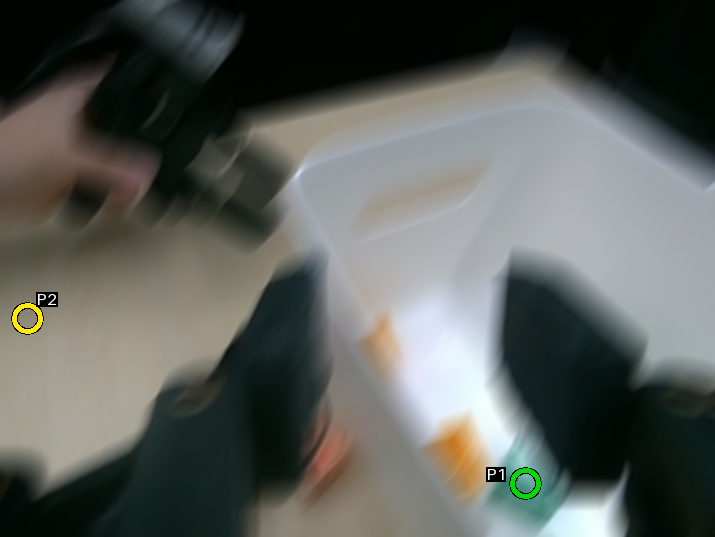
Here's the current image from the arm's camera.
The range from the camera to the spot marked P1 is 27 cm.
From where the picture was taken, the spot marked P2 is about 35 cm away.
